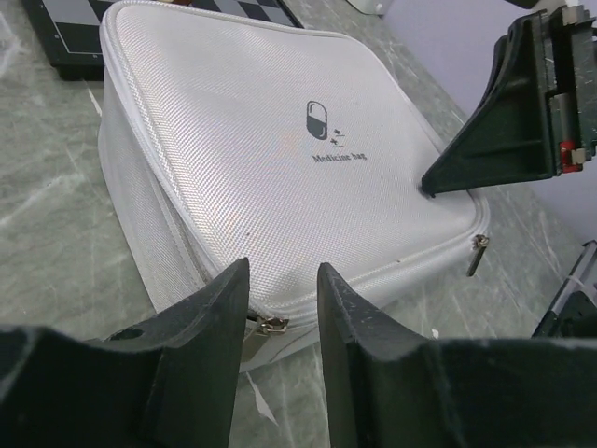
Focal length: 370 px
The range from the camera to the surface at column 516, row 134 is 237 millimetres.
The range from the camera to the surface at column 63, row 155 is 253 millimetres.
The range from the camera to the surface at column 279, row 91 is 252 millimetres.
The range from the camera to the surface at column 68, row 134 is 263 millimetres.
